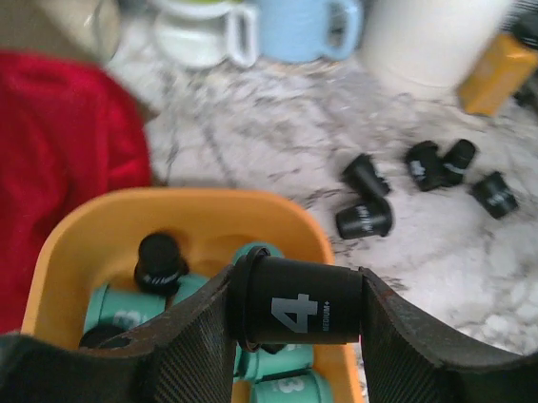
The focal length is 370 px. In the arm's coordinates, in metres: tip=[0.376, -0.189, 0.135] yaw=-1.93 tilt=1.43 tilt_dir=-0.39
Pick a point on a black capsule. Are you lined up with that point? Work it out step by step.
Black capsule: pixel (300, 304)
Where the gripper would land if it went straight down: (288, 274)
Offset right in the image ≈ 0.001 m
Offset up in the image ≈ -0.019 m
Image right, in the arm's axes = (cos(yaw), sin(yaw)) = (cos(-1.93), sin(-1.93)) = (-0.352, -0.936)
Image up, in the arm's axes = (-sin(yaw), cos(yaw)) = (0.936, -0.352)
Move = offset right × image right + offset up × image up = 0.001 × (-0.352, -0.936) + (-0.019) × (0.936, -0.352) = (-0.018, 0.006) m
New position = tip + move = (0.376, -0.189) + (-0.018, 0.006) = (0.358, -0.183) m
Distance to move = √((-0.018)² + 0.006²) = 0.019 m
Lined up (within 0.02 m)? 0.019 < 0.02, so yes
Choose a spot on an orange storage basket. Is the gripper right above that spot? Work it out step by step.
Orange storage basket: pixel (191, 214)
Where the gripper would land if it went straight down: (288, 274)
Offset right in the image ≈ -0.051 m
Offset up in the image ≈ 0.077 m
Image right, in the arm's axes = (cos(yaw), sin(yaw)) = (cos(-1.93), sin(-1.93)) = (-0.352, -0.936)
Image up, in the arm's axes = (-sin(yaw), cos(yaw)) = (0.936, -0.352)
Move = offset right × image right + offset up × image up = -0.051 × (-0.352, -0.936) + 0.077 × (0.936, -0.352) = (0.090, 0.021) m
New position = tip + move = (0.376, -0.189) + (0.090, 0.021) = (0.466, -0.168) m
Distance to move = √(0.090² + 0.021²) = 0.092 m
Lined up (within 0.02 m)? 0.092 ≥ 0.02, so no
